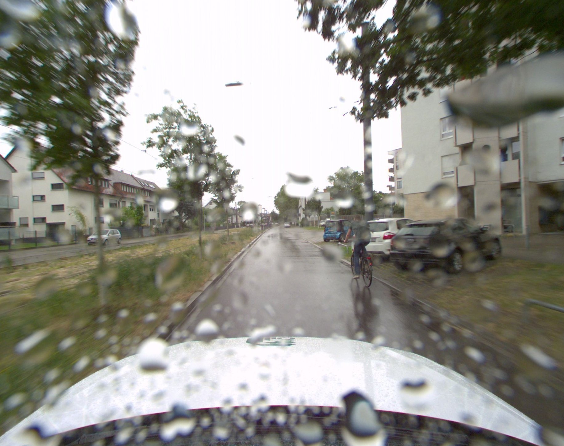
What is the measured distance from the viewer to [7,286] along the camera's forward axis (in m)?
7.81

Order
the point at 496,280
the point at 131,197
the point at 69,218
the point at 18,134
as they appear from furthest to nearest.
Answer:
the point at 131,197 → the point at 69,218 → the point at 496,280 → the point at 18,134

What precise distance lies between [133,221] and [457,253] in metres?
40.5

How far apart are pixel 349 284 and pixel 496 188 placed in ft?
54.6

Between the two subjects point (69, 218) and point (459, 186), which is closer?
point (459, 186)

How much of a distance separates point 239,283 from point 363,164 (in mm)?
10259

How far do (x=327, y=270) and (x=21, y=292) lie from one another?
8.24 m

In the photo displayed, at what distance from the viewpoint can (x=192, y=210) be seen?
64.5 meters

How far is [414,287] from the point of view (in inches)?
268

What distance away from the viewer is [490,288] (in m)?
5.62

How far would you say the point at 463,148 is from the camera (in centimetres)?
2026

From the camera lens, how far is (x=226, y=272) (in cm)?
886

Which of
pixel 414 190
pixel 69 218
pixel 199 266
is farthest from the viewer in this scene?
pixel 69 218

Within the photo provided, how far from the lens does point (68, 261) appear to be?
1405cm

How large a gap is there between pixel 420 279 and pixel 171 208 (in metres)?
61.9

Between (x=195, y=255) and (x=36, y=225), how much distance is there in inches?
1358

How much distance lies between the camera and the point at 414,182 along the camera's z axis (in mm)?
23555

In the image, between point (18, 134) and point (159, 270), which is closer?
point (18, 134)

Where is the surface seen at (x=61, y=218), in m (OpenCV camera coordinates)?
(-26.59, -0.50, 34.44)

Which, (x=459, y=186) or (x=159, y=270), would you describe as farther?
(x=459, y=186)

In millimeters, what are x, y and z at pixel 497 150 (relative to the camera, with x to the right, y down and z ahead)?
(12963, -4306, 18815)

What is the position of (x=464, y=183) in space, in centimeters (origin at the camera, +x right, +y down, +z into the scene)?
(1144, -246, 1953)

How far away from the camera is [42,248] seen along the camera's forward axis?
76.9 ft
